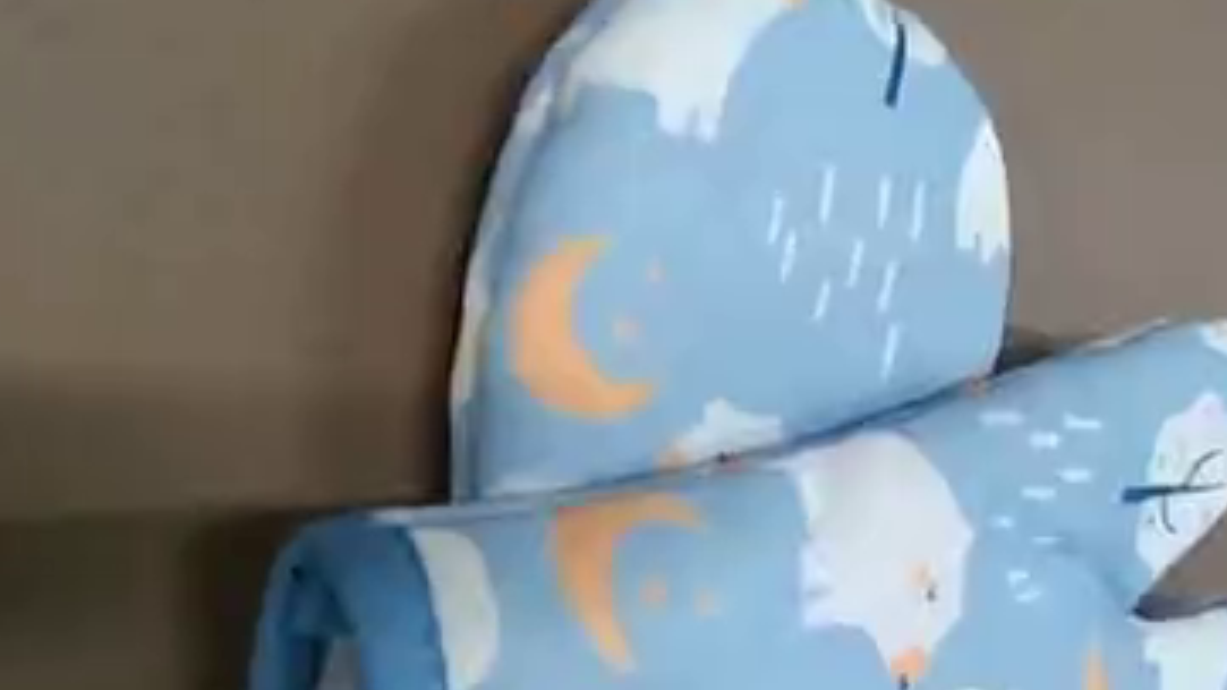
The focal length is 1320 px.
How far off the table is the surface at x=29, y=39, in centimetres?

0.0

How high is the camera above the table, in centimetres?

17.0

